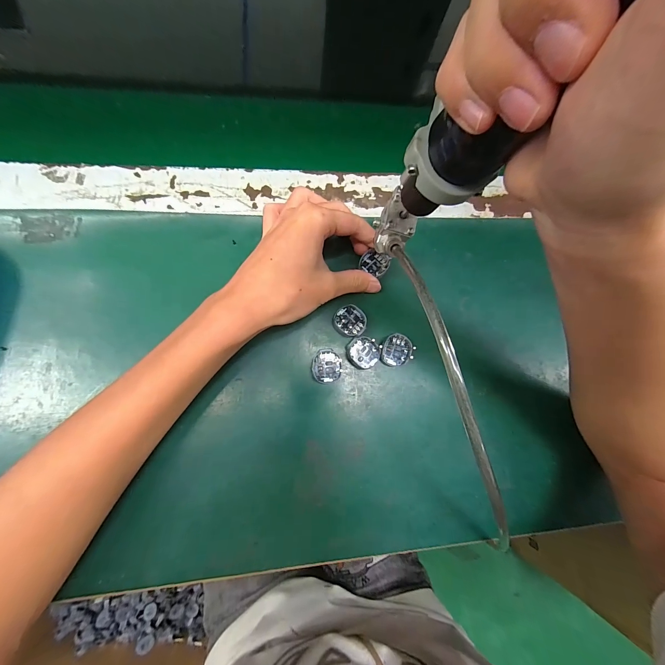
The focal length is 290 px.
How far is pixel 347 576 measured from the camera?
14.22 inches

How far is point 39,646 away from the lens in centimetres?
57.2

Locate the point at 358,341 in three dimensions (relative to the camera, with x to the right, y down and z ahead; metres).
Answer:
(0.023, 0.007, 0.251)

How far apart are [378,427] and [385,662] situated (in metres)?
0.194

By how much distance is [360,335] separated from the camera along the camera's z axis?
9.91 inches

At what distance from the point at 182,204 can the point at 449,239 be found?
251 millimetres

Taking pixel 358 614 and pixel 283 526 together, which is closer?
pixel 283 526

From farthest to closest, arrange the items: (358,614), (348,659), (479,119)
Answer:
(358,614)
(348,659)
(479,119)

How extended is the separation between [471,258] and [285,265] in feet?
0.613

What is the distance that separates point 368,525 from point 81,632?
81.8cm

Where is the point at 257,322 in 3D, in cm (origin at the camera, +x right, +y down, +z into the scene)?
(-5.1, -0.7, 19.5)

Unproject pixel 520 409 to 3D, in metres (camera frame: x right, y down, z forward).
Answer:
(0.170, 0.070, 0.262)

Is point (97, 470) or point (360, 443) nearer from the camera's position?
point (97, 470)

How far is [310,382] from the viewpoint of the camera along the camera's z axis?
9.81 inches

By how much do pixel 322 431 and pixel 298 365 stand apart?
0.059 metres

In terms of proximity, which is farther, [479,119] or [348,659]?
[348,659]

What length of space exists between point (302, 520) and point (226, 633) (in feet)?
0.935

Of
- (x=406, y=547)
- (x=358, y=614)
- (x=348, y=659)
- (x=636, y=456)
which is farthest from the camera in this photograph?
(x=358, y=614)

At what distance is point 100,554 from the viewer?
0.208m

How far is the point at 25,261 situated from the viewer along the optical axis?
237 mm

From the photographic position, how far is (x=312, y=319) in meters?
0.255

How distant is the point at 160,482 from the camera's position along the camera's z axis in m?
0.224

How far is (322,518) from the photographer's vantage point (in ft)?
0.761
